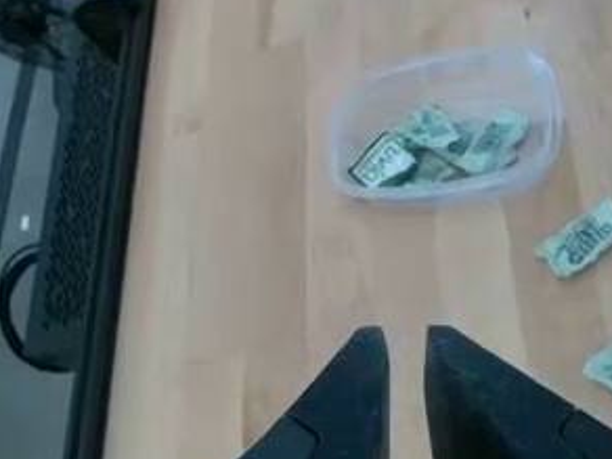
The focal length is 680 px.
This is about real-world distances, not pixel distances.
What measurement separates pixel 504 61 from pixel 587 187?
0.383 ft

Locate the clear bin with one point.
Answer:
(447, 149)

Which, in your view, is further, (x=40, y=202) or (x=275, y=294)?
(x=40, y=202)

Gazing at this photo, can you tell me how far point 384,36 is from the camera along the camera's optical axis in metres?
0.53

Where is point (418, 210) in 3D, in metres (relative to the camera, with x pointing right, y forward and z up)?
(0.077, 0.464, 0.013)

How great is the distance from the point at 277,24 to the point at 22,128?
166.7 cm

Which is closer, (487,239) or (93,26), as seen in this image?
(487,239)

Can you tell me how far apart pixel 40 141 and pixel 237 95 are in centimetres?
158.3

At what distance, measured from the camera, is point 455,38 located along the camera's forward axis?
1.658 ft

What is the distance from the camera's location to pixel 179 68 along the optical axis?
61.5 centimetres

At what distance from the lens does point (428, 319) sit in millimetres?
431

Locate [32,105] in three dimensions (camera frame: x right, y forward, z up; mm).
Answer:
(-815, 2064, 369)

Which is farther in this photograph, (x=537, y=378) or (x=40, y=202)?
(x=40, y=202)

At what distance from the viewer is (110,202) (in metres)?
0.57

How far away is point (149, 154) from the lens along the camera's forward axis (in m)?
0.59

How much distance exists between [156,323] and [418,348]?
206 millimetres

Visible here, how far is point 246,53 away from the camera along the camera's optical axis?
1.933ft

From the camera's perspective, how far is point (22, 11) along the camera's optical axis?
1.67 metres
